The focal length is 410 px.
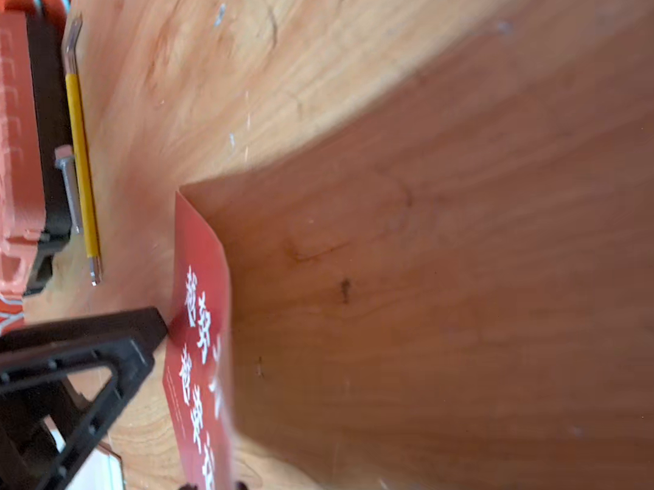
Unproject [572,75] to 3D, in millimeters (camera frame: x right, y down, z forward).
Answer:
(36, -24, 78)

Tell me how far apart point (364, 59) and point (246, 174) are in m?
0.053

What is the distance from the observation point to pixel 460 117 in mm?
90

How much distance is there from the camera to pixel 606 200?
7.5 cm

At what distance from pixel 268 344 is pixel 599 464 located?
0.274 ft

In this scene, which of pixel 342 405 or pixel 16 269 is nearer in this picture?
pixel 342 405

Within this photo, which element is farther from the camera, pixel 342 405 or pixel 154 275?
pixel 154 275

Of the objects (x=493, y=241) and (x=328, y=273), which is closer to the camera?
(x=493, y=241)

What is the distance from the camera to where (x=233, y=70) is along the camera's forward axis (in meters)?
0.143

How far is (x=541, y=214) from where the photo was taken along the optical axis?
81 mm

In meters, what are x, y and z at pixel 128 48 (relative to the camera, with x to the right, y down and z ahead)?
(-0.112, -0.104, 0.218)

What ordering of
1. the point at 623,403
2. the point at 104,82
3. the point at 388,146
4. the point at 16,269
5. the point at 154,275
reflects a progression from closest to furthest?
the point at 623,403, the point at 388,146, the point at 154,275, the point at 104,82, the point at 16,269

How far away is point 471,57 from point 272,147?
5.9cm

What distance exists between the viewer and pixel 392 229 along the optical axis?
101 millimetres

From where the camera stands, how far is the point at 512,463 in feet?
0.276

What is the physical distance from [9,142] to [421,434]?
35.0 cm

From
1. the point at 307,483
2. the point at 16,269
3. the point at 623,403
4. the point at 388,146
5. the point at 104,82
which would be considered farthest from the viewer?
the point at 16,269

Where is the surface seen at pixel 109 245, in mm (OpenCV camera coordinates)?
(-154, 0, 264)

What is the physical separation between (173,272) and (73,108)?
20.1 cm

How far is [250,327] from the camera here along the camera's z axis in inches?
5.54

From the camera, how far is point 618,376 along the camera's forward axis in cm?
7.4

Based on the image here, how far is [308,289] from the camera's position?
120mm

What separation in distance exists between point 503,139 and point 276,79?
0.069 meters
